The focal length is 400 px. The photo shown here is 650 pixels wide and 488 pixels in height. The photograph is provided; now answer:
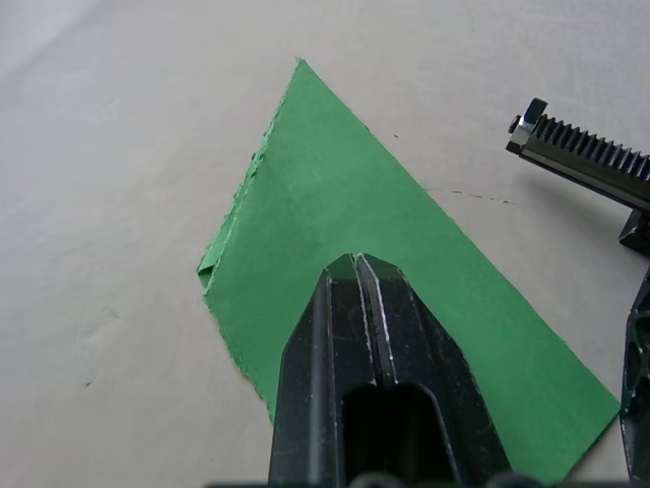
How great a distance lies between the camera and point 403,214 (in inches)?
4.65

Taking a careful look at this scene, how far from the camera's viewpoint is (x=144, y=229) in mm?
115

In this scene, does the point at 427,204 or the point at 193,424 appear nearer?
the point at 193,424

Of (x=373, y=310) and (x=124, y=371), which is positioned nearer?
(x=373, y=310)

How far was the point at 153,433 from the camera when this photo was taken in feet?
0.28

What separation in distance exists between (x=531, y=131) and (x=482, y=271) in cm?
4.7

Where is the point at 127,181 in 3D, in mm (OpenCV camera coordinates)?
(-63, -19, 126)

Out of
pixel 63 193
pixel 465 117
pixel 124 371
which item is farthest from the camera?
pixel 465 117

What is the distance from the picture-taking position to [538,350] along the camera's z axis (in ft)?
0.34

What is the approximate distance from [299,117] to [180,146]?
0.04 meters

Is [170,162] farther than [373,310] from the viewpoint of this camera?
Yes

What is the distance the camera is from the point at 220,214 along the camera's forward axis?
4.65 inches

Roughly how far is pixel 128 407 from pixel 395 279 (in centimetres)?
6.6

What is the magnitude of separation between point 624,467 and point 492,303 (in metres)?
0.05

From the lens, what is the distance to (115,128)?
0.14 m

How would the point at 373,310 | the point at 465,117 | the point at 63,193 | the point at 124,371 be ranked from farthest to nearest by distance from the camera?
1. the point at 465,117
2. the point at 63,193
3. the point at 124,371
4. the point at 373,310

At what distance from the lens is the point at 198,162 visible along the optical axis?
0.13 metres

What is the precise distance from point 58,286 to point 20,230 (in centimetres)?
2.4

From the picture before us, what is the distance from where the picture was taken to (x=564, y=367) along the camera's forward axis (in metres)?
0.10

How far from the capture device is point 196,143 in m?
0.14

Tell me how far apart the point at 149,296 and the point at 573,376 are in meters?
0.11

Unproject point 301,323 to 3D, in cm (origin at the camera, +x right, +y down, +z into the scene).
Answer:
(-0.4, 1.5, 7.4)

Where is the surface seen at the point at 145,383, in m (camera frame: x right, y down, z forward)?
(-0.042, 0.033, 0.092)
